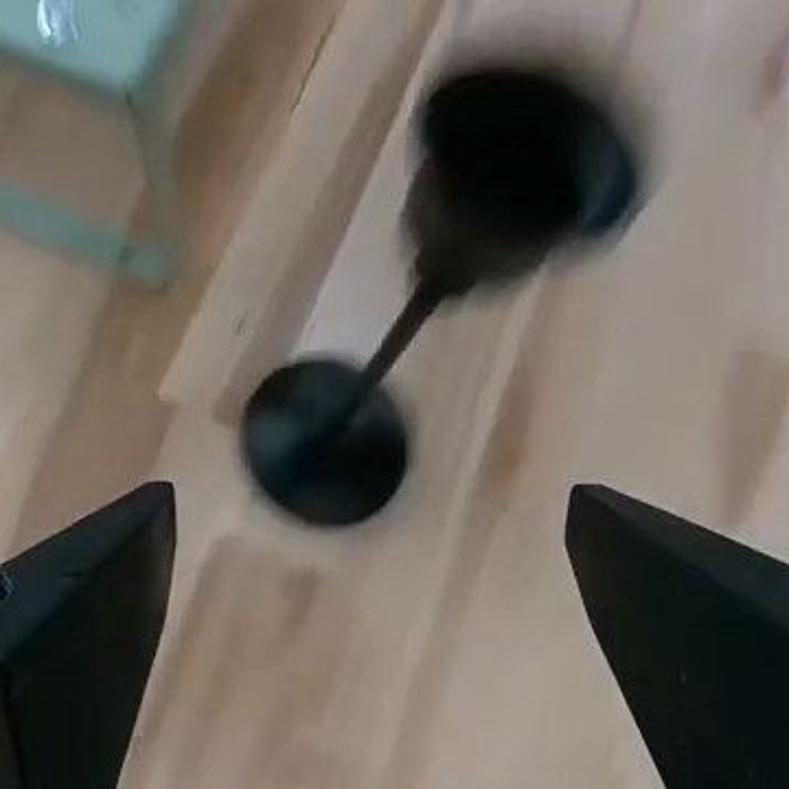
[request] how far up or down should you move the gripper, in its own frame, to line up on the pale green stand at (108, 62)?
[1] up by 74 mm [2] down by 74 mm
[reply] 1
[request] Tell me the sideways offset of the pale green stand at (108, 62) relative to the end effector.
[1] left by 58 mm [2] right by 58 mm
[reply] 1
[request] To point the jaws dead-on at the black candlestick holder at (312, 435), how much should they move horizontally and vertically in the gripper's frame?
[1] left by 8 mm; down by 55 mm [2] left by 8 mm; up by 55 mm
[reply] 1
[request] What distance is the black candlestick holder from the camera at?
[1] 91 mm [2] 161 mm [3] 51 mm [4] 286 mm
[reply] 4
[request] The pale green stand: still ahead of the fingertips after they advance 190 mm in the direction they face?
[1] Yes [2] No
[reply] 2
